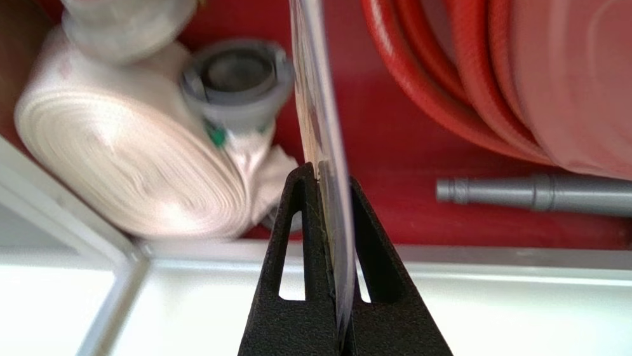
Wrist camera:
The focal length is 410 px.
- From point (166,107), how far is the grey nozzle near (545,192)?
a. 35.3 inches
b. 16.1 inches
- b.
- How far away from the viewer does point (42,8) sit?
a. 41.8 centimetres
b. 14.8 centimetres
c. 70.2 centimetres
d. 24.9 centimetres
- a.
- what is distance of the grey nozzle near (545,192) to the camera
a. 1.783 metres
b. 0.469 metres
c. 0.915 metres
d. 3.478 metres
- b.
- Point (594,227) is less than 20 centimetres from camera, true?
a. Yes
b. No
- b.
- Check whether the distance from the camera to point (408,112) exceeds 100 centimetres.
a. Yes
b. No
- b.
